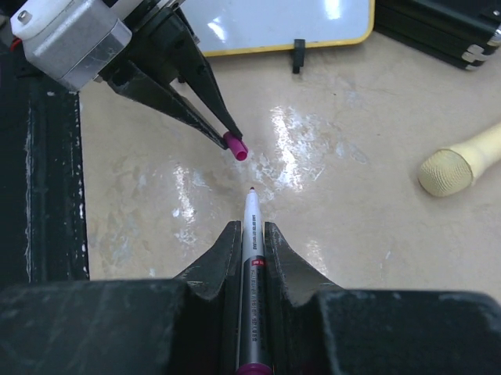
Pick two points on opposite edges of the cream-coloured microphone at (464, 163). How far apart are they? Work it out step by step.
Real size ≈ 4.2 cm
Endpoints: (456, 144), (473, 183)
Size in pixels = √((473 - 456)² + (183 - 144)²) = 43 px
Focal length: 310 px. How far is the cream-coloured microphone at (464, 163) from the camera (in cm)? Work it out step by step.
Distance = focal length × real size / size in pixels = 310 × 4.2 / 43 = 30.3 cm
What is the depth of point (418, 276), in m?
0.32
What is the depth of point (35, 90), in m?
0.41
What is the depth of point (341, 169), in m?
0.35
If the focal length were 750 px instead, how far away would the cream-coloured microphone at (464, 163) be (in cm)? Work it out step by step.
Distance = focal length × real size / size in pixels = 750 × 4.2 / 43 = 73.3 cm
